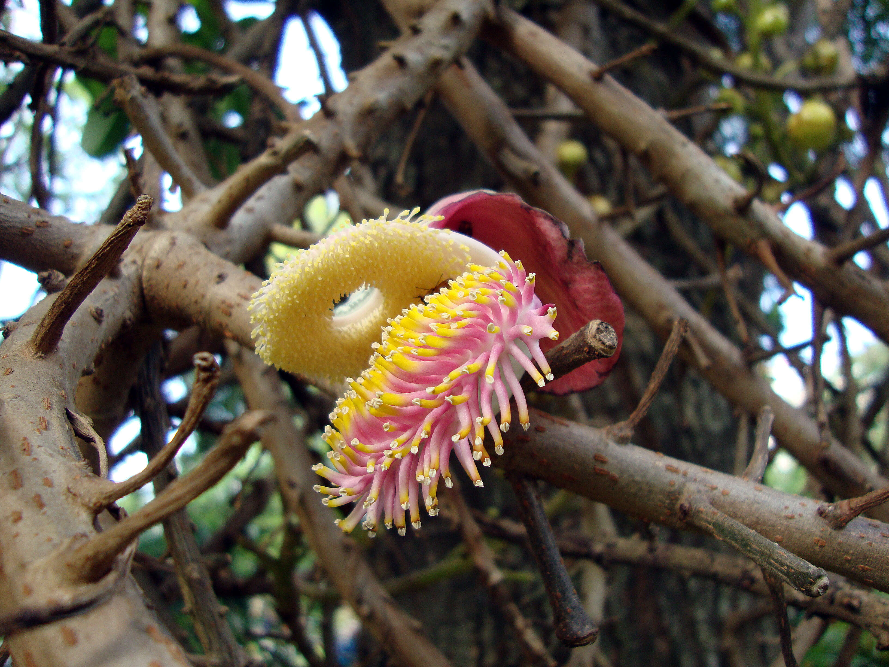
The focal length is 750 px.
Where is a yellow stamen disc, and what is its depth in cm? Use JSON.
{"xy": [346, 273], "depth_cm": 12.8}
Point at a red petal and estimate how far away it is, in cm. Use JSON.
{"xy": [549, 267], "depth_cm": 14.4}
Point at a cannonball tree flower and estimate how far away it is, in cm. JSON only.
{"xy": [423, 342], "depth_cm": 11.7}
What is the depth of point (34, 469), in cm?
9.9
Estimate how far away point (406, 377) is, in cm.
11.9
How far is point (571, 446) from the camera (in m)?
0.131
